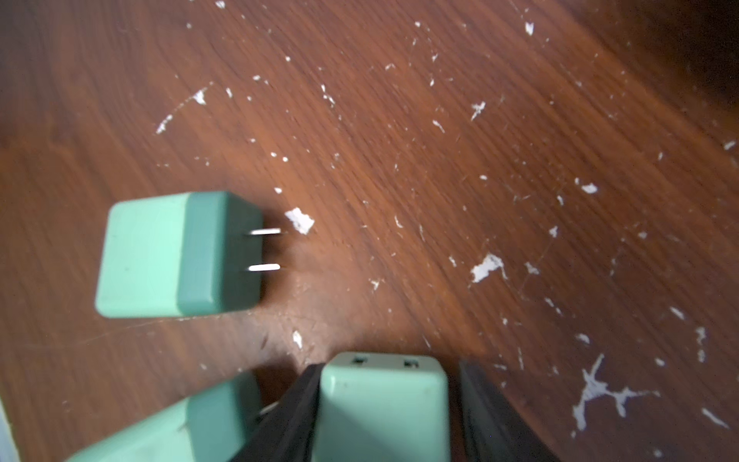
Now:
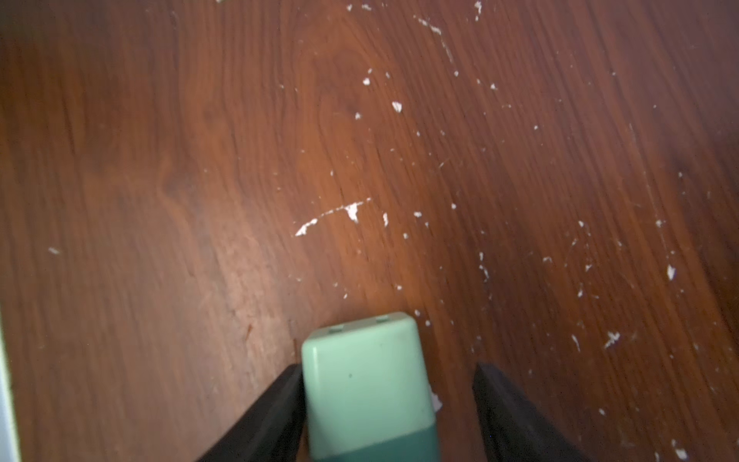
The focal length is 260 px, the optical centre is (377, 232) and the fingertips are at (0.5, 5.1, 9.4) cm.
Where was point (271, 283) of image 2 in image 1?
[145, 176]
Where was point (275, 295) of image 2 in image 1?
[149, 183]
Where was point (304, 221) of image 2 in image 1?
[162, 120]
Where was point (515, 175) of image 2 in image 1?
[339, 10]
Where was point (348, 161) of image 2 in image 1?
[188, 62]
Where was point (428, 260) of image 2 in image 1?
[273, 109]
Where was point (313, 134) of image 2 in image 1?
[156, 54]
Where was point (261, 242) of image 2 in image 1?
[131, 149]
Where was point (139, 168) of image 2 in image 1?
[32, 133]
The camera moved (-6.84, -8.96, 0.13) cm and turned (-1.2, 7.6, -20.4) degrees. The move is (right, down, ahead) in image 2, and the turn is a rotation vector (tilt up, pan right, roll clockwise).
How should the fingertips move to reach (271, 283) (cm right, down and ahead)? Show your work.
Match in image 1: (145, 176)
Lens distortion: small
With the camera's turn undone = (145, 176) rotated by (1.2, -7.6, 20.4) degrees = (115, 67)
Parallax in y = 67 - 283 = -216 px
Pixels from centre = 67 - 232 = -165 px
Depth = (focal length * move down - pixels from centre * move ahead) / parallax = (260 * (-8.96) - (-165) * 0.13) / (-216) = (-2329.6 - (-21.45)) / (-216) = -2308.15 / (-216) = 10.7 cm
Right of the camera = (x - centre x) * depth / focal length = (271 - 377) * 10.7 / 260 = -4.4 cm
Down from the camera = (y - centre y) * depth / focal length = (283 - 232) * 10.7 / 260 = 2.1 cm
Offset = (right, down, depth) - fingertips = (-4.4, 2.1, 10.7) - (0.5, 5.1, 9.4) = (-4.9, -3.0, 1.3) cm
Between the fingers? no
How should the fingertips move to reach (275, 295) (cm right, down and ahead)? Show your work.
Match in image 1: (149, 183)
Lens distortion: small
With the camera's turn undone = (149, 183) rotated by (1.2, -7.6, 20.4) degrees = (117, 76)
Parallax in y = 76 - 295 = -219 px
Pixels from centre = 76 - 232 = -156 px
Depth = (focal length * move down - pixels from centre * move ahead) / parallax = (260 * (-8.96) - (-156) * 0.13) / (-219) = (-2329.6 - (-20.28)) / (-219) = -2309.32 / (-219) = 10.5 cm
Right of the camera = (x - centre x) * depth / focal length = (275 - 377) * 10.5 / 260 = -4.1 cm
Down from the camera = (y - centre y) * depth / focal length = (295 - 232) * 10.5 / 260 = 2.5 cm
Offset = (right, down, depth) - fingertips = (-4.1, 2.5, 10.5) - (0.5, 5.1, 9.4) = (-4.6, -2.6, 1.1) cm
Between the fingers? no
